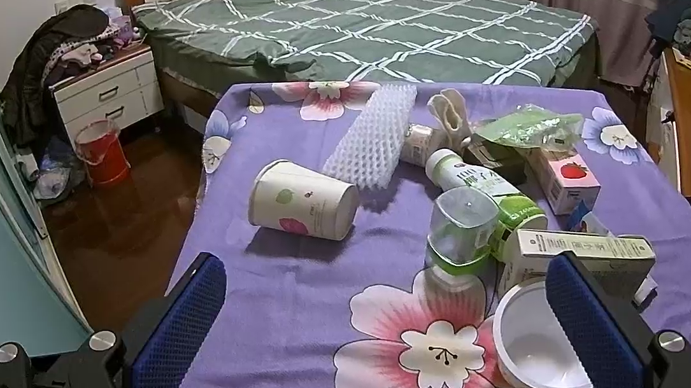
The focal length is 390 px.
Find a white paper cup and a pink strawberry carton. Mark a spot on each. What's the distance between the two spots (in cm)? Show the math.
White paper cup: at (293, 198), depth ≈ 34.5 cm
Pink strawberry carton: at (569, 183), depth ≈ 38.0 cm
Offset in the image plane ≈ 27.8 cm
Depth offset = 38.0 - 34.5 = 3.5 cm
Distance = √(offset in the image plane² + depth offset²) = √(27.8² + 3.5²) = 28.0 cm
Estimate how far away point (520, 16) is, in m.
1.903
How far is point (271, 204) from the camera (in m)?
0.346
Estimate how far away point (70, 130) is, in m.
1.474
